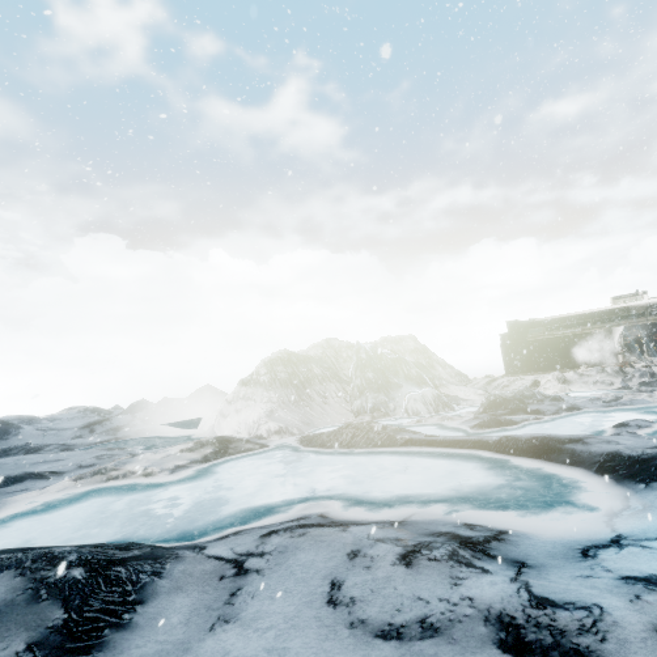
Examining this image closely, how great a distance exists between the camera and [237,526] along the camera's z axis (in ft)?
31.7

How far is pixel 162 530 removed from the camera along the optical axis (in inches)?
421

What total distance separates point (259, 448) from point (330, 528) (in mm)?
12513

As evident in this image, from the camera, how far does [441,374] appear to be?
113ft

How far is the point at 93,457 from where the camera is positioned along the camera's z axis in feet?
72.6

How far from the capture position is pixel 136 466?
17564 millimetres

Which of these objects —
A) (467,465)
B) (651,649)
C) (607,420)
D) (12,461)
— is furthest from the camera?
(12,461)

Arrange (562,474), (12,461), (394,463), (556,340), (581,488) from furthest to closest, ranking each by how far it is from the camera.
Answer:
(556,340), (12,461), (394,463), (562,474), (581,488)

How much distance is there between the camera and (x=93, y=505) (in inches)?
554

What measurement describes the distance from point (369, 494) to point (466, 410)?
15768mm

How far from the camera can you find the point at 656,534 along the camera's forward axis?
20.1ft

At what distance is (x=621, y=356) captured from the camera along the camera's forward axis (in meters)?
29.8

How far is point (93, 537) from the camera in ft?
36.1

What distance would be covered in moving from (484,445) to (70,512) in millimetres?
13342

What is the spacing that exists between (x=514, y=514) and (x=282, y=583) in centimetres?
470

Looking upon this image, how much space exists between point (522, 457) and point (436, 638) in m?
8.77

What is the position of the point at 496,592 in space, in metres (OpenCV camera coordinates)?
(1.90, 2.98, 4.73)

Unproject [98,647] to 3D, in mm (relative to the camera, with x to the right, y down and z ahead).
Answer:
(-2670, 3738, 5110)

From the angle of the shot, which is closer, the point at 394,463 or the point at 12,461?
the point at 394,463

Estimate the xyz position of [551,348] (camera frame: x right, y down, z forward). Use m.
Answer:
(18.09, 1.76, 33.22)

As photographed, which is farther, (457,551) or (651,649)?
(457,551)

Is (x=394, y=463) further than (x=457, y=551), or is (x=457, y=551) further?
(x=394, y=463)

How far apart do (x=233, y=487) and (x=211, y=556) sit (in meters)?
6.85
